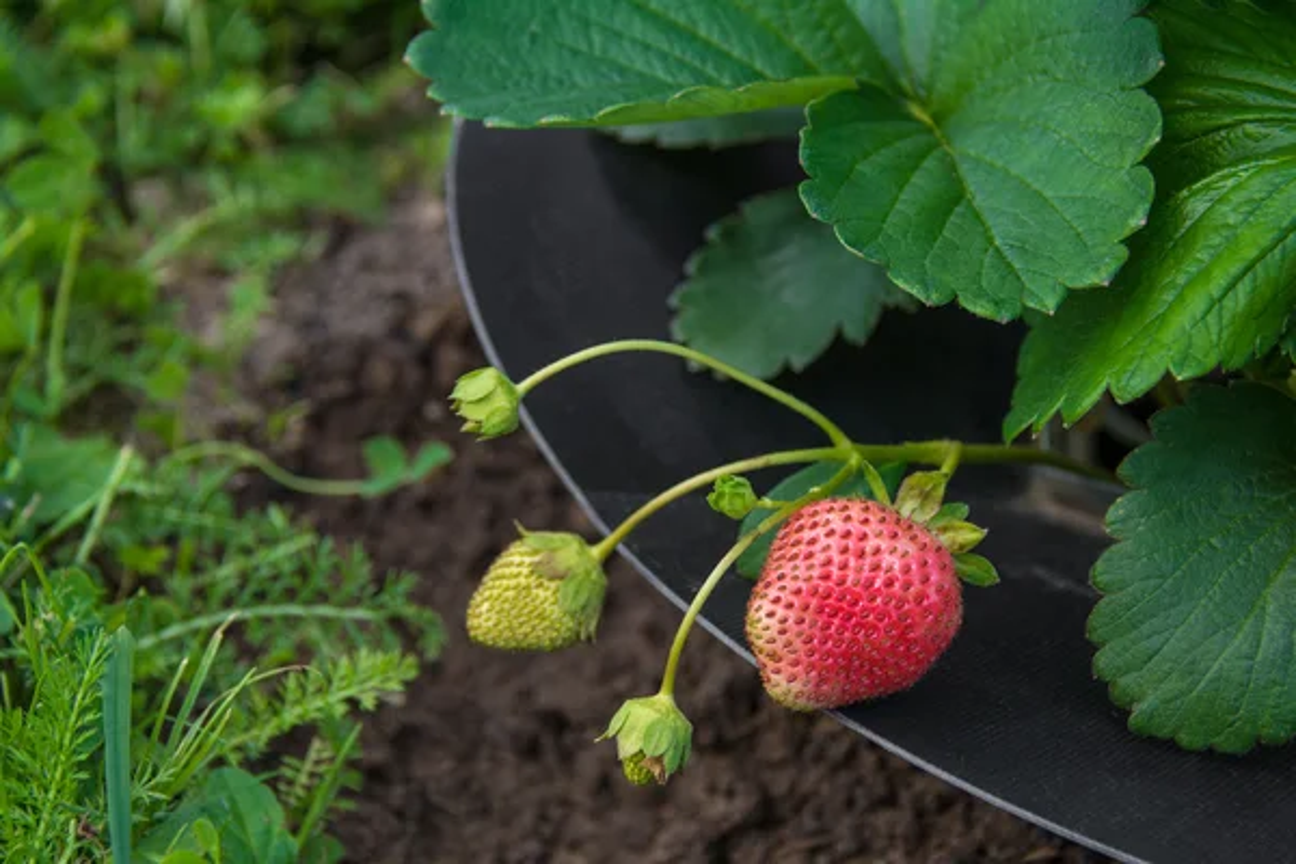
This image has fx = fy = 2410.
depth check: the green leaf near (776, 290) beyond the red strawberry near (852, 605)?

yes

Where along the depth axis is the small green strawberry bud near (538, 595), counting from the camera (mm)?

373

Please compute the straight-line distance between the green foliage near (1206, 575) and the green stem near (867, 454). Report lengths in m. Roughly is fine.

0.06

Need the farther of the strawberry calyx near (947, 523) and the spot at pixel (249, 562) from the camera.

spot at pixel (249, 562)

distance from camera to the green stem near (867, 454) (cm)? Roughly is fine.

39

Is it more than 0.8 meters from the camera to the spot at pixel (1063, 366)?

no

